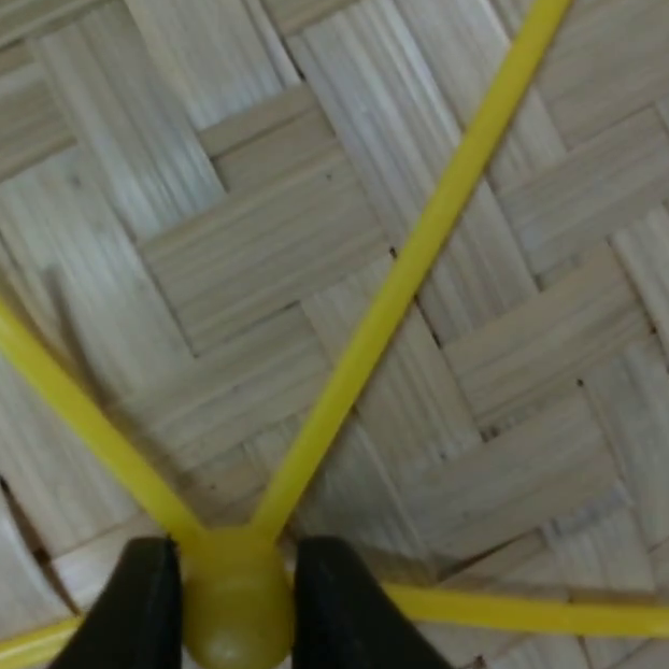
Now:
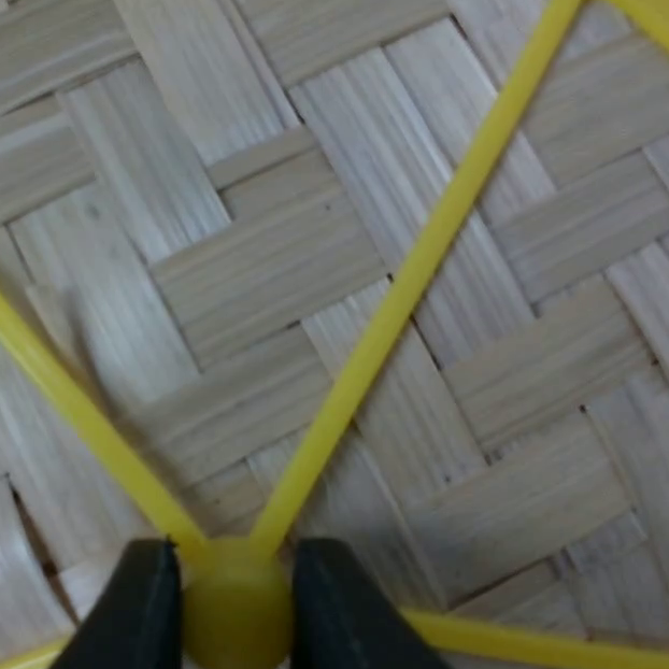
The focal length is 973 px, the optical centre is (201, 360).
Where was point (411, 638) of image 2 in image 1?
on the gripper
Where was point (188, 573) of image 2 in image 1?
moved
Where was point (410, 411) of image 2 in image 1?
moved
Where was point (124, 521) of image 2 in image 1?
moved
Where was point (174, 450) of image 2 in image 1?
moved
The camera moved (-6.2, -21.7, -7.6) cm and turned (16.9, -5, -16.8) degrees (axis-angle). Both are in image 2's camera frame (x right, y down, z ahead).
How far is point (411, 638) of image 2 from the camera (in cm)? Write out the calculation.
Match in image 1: it moves with the camera, so can't triangulate
Depth by eye ≈ 9.1 cm
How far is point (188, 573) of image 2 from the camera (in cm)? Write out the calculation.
Match in image 1: it moved, so can't triangulate
Depth by eye ≈ 12.1 cm
